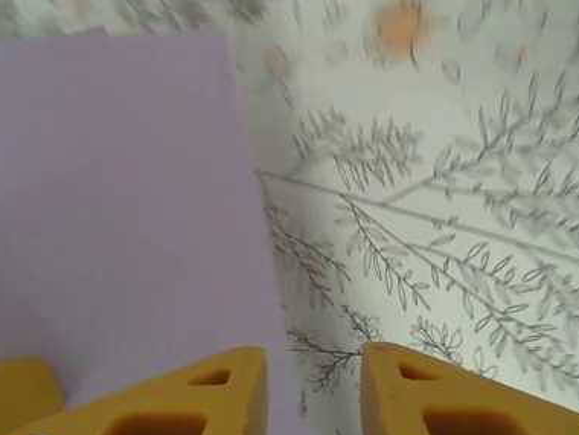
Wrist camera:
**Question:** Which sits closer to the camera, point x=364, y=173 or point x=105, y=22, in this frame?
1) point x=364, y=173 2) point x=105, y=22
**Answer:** 1) point x=364, y=173

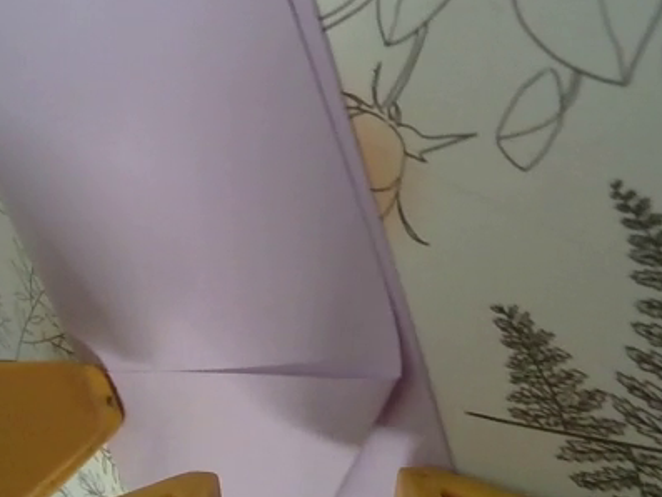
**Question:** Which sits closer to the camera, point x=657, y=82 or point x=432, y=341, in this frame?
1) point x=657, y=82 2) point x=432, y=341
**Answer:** 1) point x=657, y=82

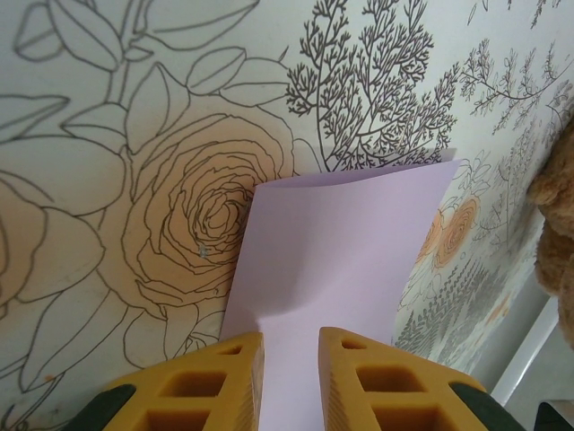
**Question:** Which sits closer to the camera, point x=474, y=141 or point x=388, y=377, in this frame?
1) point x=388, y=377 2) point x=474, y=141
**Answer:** 1) point x=388, y=377

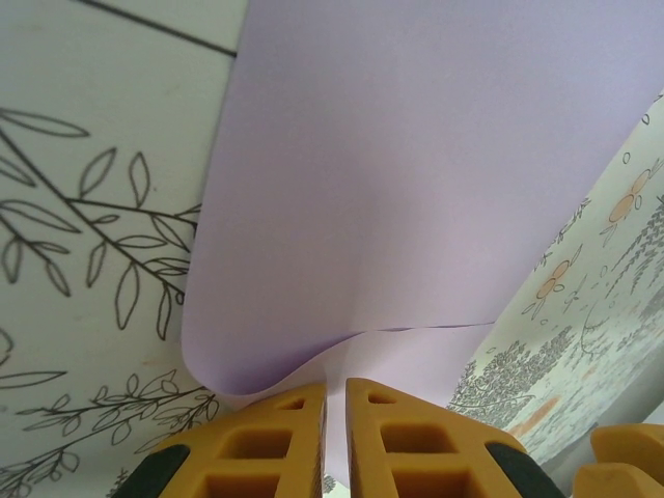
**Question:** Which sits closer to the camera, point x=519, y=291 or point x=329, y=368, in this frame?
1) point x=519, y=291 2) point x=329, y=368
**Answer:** 2) point x=329, y=368

